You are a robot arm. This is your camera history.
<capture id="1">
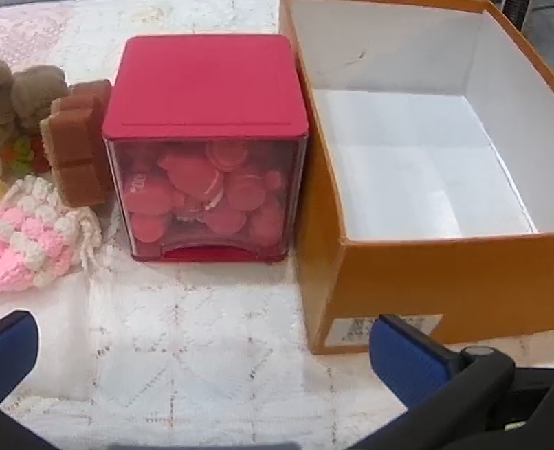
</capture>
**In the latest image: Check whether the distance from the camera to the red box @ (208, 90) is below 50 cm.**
Yes.

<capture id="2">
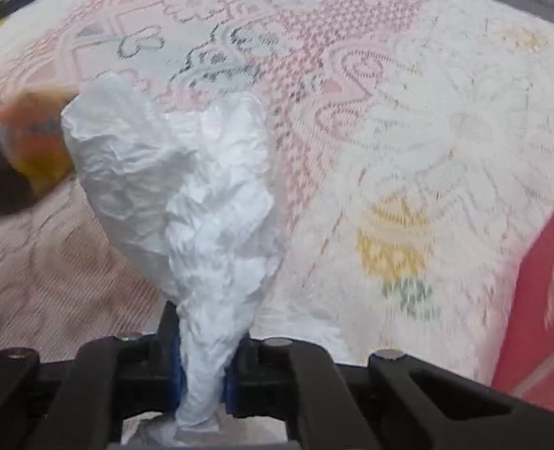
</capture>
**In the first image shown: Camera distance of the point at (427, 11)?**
44.5 cm.

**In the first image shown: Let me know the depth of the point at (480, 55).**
46.9 cm.

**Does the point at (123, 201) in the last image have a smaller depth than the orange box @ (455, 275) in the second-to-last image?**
Yes.

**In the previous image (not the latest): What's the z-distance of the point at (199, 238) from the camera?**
34.5 cm.

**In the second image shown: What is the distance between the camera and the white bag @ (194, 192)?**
12.1 cm.

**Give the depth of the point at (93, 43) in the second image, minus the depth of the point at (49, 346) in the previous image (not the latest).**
9.4 cm.

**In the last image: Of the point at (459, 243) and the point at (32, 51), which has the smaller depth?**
The point at (459, 243).

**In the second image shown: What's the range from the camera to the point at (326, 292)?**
26.7 cm.

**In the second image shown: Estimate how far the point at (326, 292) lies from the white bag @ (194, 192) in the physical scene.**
15.8 cm.

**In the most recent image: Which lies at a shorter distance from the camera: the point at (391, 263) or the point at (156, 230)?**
The point at (156, 230).

